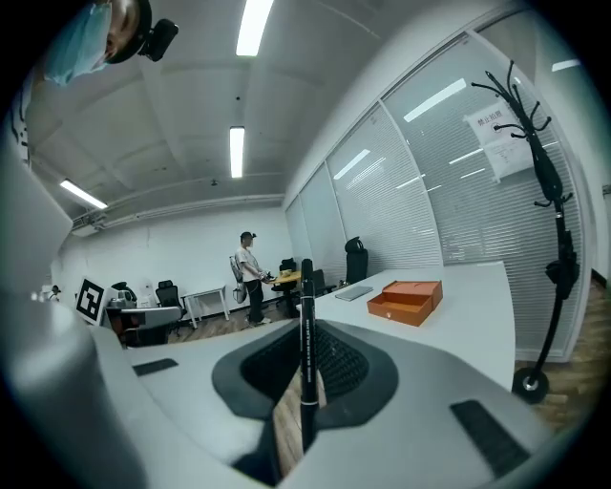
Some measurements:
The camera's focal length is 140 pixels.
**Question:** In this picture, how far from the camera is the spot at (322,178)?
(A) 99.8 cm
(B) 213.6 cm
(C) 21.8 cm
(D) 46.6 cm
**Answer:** B

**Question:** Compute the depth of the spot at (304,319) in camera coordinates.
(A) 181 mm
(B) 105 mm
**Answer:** B

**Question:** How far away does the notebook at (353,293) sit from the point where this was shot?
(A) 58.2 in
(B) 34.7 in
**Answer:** B

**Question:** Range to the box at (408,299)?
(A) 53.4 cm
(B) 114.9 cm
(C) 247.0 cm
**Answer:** A

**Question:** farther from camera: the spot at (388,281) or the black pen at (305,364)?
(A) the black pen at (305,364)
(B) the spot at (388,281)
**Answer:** B

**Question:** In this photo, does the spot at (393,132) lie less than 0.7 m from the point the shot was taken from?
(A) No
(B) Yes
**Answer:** A

